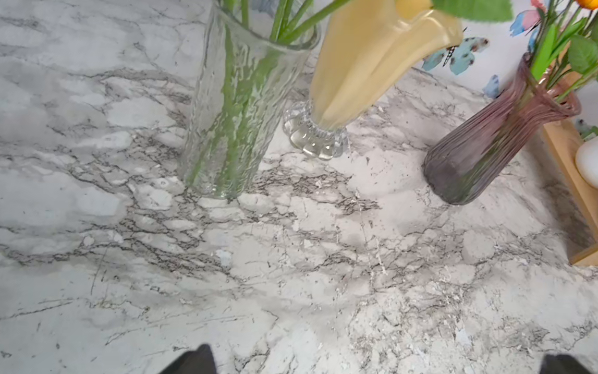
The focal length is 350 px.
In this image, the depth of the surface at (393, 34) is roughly 284 mm.
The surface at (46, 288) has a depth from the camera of 311 mm.
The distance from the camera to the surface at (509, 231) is 523 mm.
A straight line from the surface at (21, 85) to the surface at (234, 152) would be 211 mm long.
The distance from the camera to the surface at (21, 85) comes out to 384 mm.
